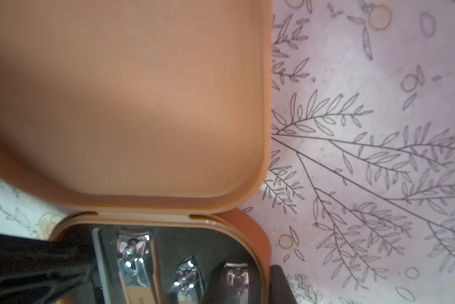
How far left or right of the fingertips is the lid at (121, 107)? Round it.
5 centimeters to the left

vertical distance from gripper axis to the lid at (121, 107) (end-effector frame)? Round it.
7 centimeters up

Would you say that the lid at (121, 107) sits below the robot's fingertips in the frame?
no

